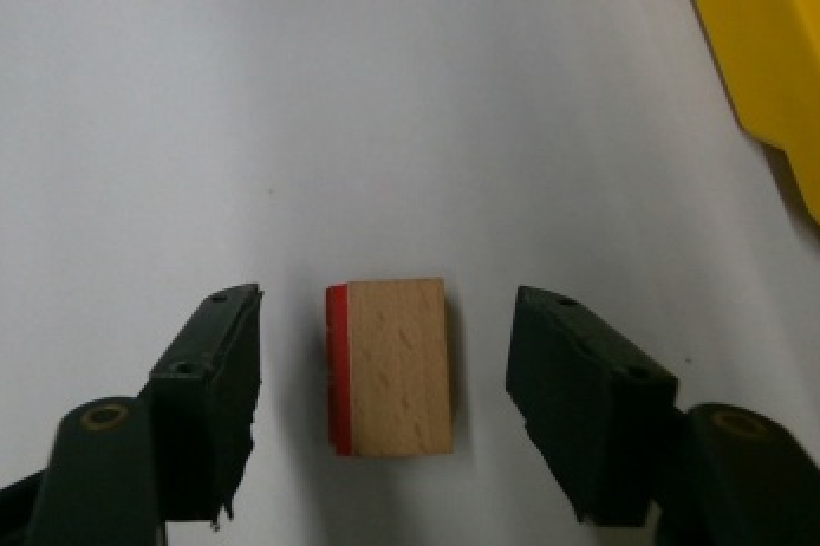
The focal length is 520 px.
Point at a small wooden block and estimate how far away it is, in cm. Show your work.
Position in the image: (391, 367)
Endpoints: (384, 280), (392, 457)
Apparent size = √((392 - 384)² + (457 - 280)²) = 177 px
Real size ≈ 3.6 cm
Distance = focal length × real size / apparent size = 520 × 3.6 / 177 = 10.6 cm
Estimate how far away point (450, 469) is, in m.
0.116
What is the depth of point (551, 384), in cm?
8.1
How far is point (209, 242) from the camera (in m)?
0.127
